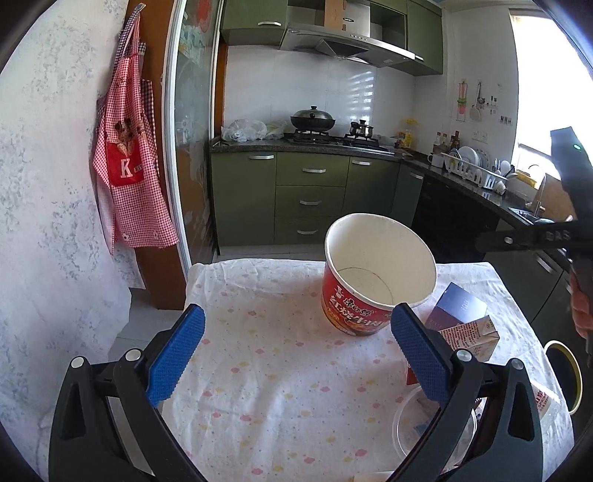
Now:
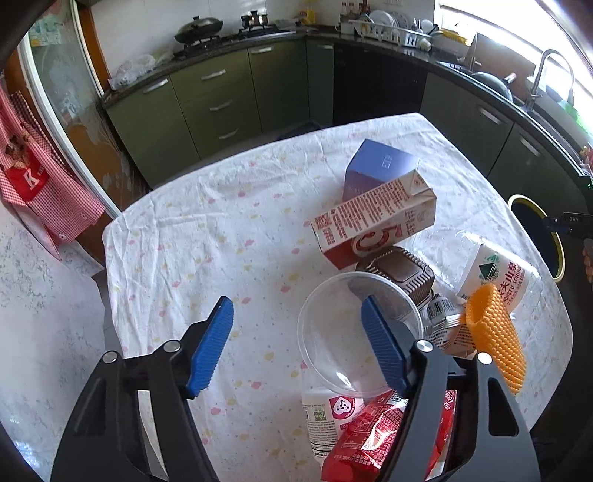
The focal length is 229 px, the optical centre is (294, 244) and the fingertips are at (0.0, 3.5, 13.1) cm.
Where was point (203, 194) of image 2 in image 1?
[308, 285]
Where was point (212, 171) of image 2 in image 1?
[320, 268]
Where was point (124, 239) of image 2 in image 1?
[217, 287]
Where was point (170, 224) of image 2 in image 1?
[269, 298]
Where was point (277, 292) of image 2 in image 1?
[354, 390]
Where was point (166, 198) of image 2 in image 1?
[272, 273]
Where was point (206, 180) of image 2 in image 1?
[314, 274]
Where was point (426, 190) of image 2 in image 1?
[493, 332]
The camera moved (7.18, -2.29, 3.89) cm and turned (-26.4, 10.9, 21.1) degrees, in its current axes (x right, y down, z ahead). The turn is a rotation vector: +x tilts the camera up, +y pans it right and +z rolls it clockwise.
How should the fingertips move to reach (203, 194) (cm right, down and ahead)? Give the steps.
In image 1: (308, 285)
Lens distortion: too large to triangulate
Depth ≈ 28.4 cm
Right of the camera ≈ -12.2 cm
Down from the camera ≈ -6.8 cm
Offset = (right, down, depth) - fingertips = (-12.2, -6.8, 28.4) - (0.0, 3.5, 13.1) = (-12.2, -10.3, 15.3) cm
Would closing now pinch that exact spot? no
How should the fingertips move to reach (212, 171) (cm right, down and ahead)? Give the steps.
In image 1: (320, 268)
Lens distortion: too large to triangulate
Depth ≈ 30.0 cm
Right of the camera ≈ -11.7 cm
Down from the camera ≈ -10.5 cm
Offset = (right, down, depth) - fingertips = (-11.7, -10.5, 30.0) - (0.0, 3.5, 13.1) = (-11.7, -14.0, 16.9) cm
Would closing now pinch that exact spot? no
